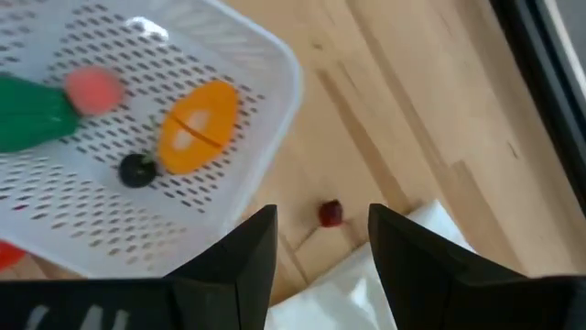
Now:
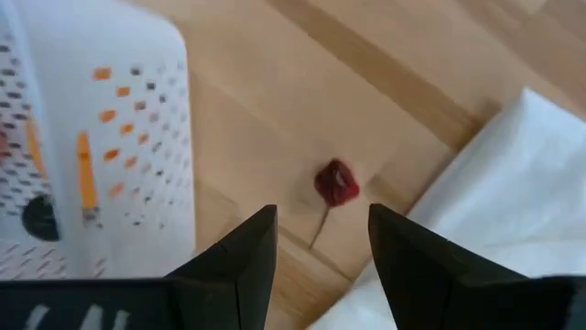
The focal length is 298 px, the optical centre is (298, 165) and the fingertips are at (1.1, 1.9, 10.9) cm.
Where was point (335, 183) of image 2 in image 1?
[333, 212]
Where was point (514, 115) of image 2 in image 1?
[428, 210]
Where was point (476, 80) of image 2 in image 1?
[416, 186]
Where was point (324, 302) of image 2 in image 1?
[283, 295]
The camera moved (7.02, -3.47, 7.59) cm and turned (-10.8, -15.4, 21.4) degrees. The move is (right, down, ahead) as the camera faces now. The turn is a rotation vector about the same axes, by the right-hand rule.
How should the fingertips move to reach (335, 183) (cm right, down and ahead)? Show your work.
Match in image 1: (333, 212)
Lens distortion: small
Without the rotation = (333, 212) rotated by (10.8, 15.4, -21.4) degrees = (422, 125)
Disparity in x = 422 − 335 = 87 px
Pixels from centre = 422 − 298 = 124 px
Depth = (focal length × move right − pixels from centre × move ahead) ÷ disparity = (298 × 7.02 − 124 × 7.59) ÷ 87 = (2091.96 − 941.16) ÷ 87 = 1150.8 ÷ 87 = 13.2 cm
Right of the camera = (x − centre x) × depth ÷ focal length = (335 − 298) × 13.2 ÷ 298 = 1.6 cm
Down from the camera = (y − centre y) × depth ÷ focal length = (183 − 165) × 13.2 ÷ 298 = 0.8 cm
Offset = (right, down, depth) − fingertips = (1.6, 0.8, 13.2) − (1.1, 1.9, 10.9) = (0.5, -1.1, 2.3) cm
Is that point where the fingertips would close? no
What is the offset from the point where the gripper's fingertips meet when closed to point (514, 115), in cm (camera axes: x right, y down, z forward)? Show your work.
Match in image 1: (428, 210)
Lens distortion: small
Without the rotation = (428, 210) rotated by (10.8, 15.4, -21.4) degrees = (537, 81)
Disparity in y = 81 − 115 = -34 px
Pixels from centre = 81 − 165 = -84 px
Depth = (focal length × move down − pixels from centre × move ahead) ÷ disparity = (298 × (-3.47) − (-84) × 7.59) ÷ (-34) = (-1034.06 − (-637.56)) ÷ (-34) = -396.5 ÷ (-34) = 11.7 cm
Right of the camera = (x − centre x) × depth ÷ focal length = (514 − 298) × 11.7 ÷ 298 = 8.5 cm
Down from the camera = (y − centre y) × depth ÷ focal length = (115 − 165) × 11.7 ÷ 298 = -2.0 cm
Offset = (right, down, depth) − fingertips = (8.5, -2.0, 11.7) − (1.1, 1.9, 10.9) = (7.4, -3.9, 0.8) cm
Is that point where the fingertips would close? no
